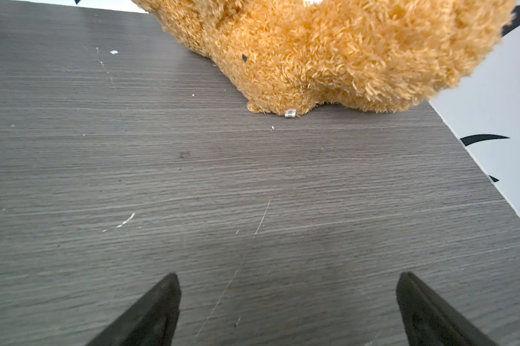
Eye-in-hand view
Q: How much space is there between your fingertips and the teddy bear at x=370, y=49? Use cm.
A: roughly 11.7cm
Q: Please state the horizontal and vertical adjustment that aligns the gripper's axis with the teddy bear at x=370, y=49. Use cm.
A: right: 4.5cm, up: 8.2cm
